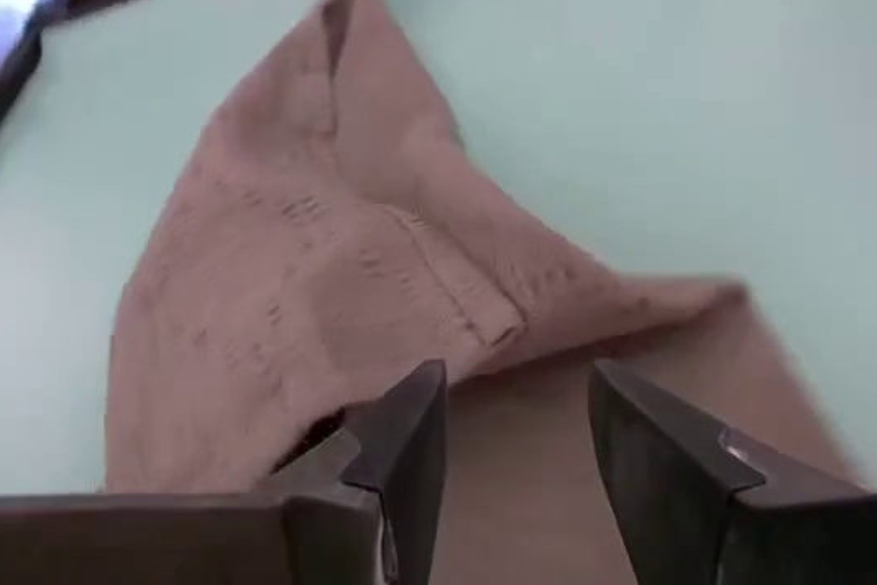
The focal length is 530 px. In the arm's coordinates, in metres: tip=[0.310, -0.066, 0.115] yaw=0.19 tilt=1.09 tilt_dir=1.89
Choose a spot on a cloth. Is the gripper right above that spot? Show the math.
Cloth: at (376, 296)
Where the gripper would land: (574, 561)
Offset right in the picture: about -0.061 m
Offset up in the picture: about 0.083 m
Picture right, in the arm's axes = (cos(yaw), sin(yaw)) = (cos(0.19), sin(0.19)) = (0.982, 0.189)
Picture up, in the arm's axes = (-sin(yaw), cos(yaw)) = (-0.189, 0.982)
Move = offset right * picture right + offset up * picture up = -0.061 * (0.982, 0.189) + 0.083 * (-0.189, 0.982) = (-0.076, 0.070) m
Goal = tip + move = (0.310, -0.066) + (-0.076, 0.070) = (0.234, 0.004) m
Distance to move = sqrt((-0.076)^2 + 0.070^2) = 0.103 m
Lined up (within 0.02 m)? 0.103 >= 0.02, so no
